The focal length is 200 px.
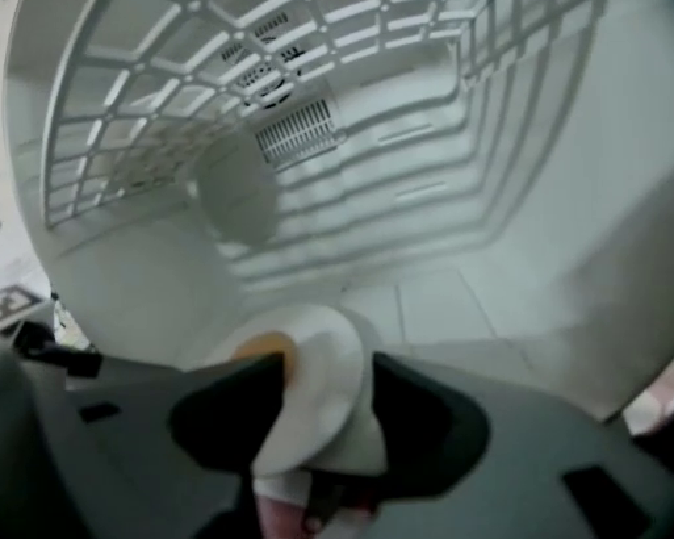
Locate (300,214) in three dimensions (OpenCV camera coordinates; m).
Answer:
(-0.043, -0.064, 0.224)

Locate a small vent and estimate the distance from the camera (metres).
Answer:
(301, 132), 0.176 metres

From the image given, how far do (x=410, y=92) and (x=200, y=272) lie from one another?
1.029ft

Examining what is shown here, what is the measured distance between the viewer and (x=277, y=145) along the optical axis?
0.186 meters

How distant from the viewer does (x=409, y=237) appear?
0.712 ft

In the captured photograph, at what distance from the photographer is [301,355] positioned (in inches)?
6.03

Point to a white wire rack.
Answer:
(225,72)

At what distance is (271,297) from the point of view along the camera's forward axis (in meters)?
0.253

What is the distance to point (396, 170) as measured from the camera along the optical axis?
0.600 feet

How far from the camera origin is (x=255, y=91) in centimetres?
10.1

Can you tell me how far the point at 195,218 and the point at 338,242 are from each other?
0.199m

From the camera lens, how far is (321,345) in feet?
0.509

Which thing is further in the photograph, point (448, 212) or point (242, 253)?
point (242, 253)

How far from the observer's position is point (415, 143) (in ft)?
0.543

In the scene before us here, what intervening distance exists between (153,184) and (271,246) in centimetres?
17.0

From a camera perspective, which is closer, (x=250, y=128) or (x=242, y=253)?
(x=250, y=128)

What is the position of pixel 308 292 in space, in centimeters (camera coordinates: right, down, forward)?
(-3.5, 2.8, 23.8)

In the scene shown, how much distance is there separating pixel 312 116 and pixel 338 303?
192mm
